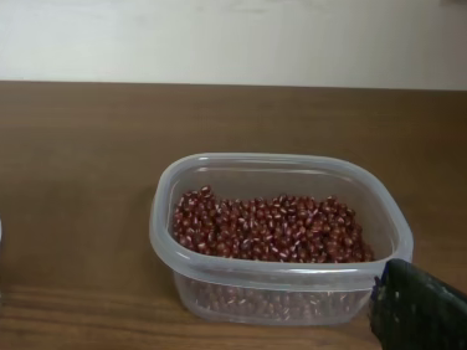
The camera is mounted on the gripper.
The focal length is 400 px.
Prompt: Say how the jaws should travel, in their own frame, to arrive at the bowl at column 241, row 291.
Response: Right: 3.2 centimetres; down: 11.5 centimetres; forward: 10.4 centimetres.

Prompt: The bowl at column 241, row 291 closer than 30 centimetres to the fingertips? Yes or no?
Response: Yes.

